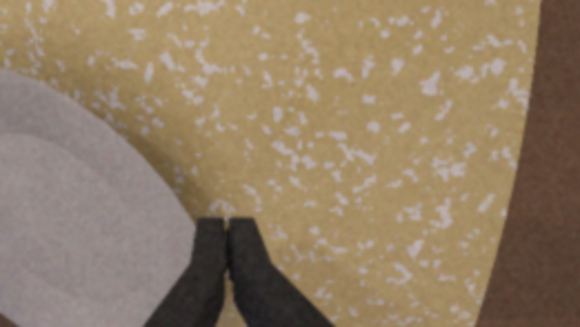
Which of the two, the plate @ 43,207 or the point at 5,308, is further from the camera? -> The point at 5,308 sits farther back.
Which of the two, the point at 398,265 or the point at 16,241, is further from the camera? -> The point at 16,241 sits farther back.
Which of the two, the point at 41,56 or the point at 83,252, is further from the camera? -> The point at 83,252 sits farther back.
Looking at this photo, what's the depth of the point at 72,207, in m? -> Its depth is about 0.22 metres.
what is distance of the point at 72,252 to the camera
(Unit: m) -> Approximately 0.24 metres.
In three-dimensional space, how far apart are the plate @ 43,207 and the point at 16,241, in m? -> Roughly 0.04 metres in a straight line.
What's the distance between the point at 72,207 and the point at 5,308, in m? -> About 0.10 metres, straight-line.
